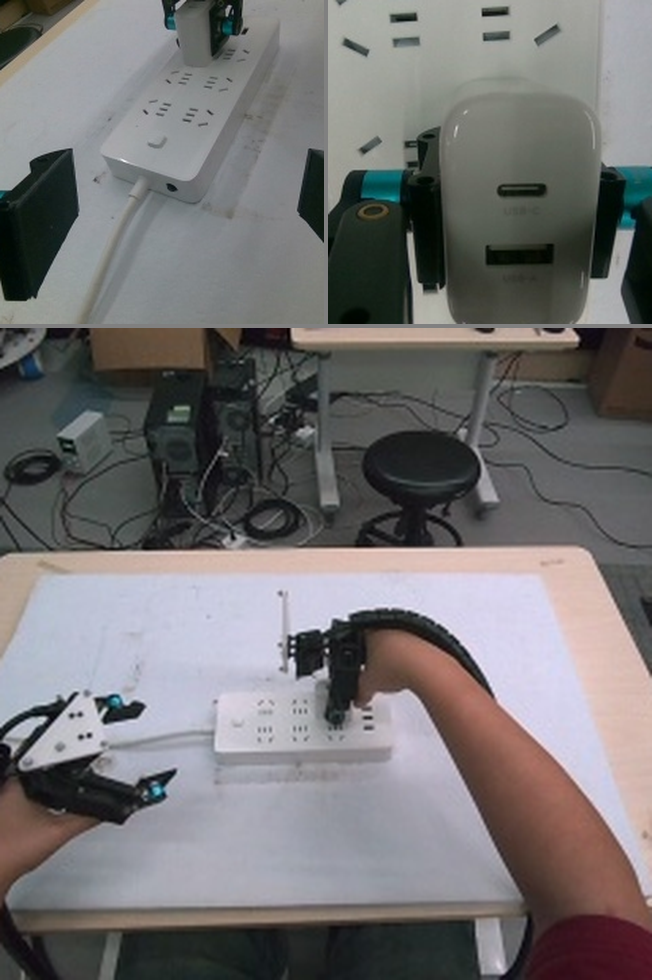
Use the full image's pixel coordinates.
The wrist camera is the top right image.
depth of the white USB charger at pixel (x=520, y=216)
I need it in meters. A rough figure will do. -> 0.07 m.
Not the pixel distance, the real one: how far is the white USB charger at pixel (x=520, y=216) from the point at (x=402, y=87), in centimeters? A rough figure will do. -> 6 cm.
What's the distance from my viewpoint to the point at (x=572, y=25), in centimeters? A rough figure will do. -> 10 cm.
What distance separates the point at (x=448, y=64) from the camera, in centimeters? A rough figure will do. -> 10 cm.
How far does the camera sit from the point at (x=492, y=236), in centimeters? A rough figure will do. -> 7 cm.
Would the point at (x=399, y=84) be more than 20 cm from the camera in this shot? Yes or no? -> No.
